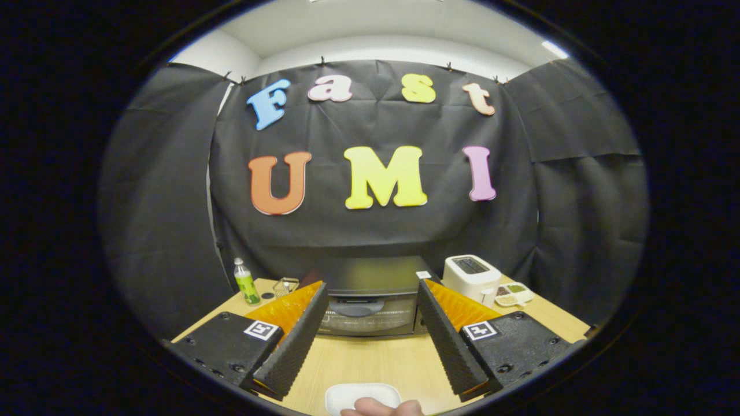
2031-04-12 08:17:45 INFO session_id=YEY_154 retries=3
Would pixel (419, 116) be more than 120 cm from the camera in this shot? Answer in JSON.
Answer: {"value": false}
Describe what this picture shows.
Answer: A fisheye view shows two black and orange gripper jaws over a wooden table with a bottle, a dark appliance and a white container, in front of a black curtain with colourful letters reading "Fast UMI".
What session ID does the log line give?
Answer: The session ID is YEY_154.
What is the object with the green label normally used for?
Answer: holding a drink
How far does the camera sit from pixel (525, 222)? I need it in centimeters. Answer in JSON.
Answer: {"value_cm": 78.6}
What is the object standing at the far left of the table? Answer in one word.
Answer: bottle
